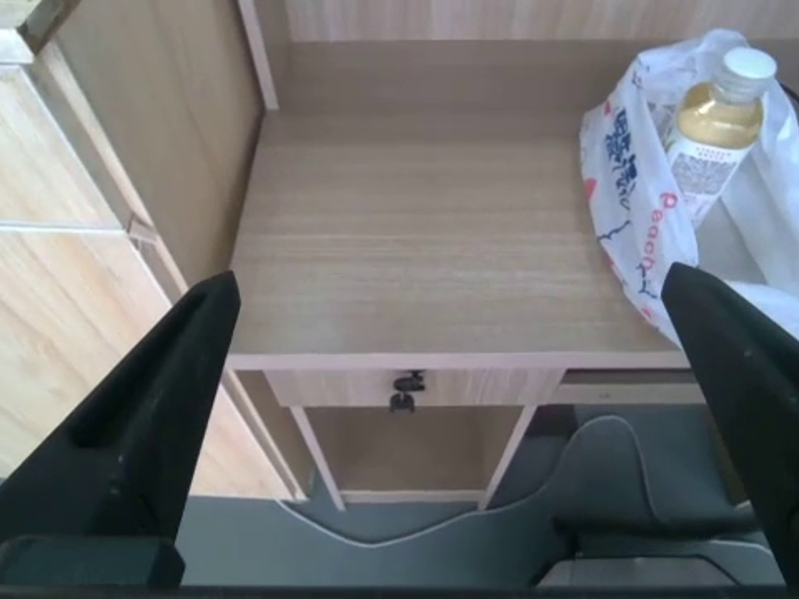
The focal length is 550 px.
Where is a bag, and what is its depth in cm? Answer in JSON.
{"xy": [766, 243], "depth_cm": 47.7}
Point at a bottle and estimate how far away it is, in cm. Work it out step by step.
Location: (714, 132)
Edges: (680, 106), (748, 151)
Size in the image = √((748 - 680)² + (151 - 106)²) = 82 px
Actual size ≈ 6.1 cm
Distance from the camera = focal length · actual size / size in the image = 550 · 6.1 / 82 = 40.9 cm
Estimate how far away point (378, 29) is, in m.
0.676
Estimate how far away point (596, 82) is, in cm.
65.0
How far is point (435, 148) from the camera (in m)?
0.584
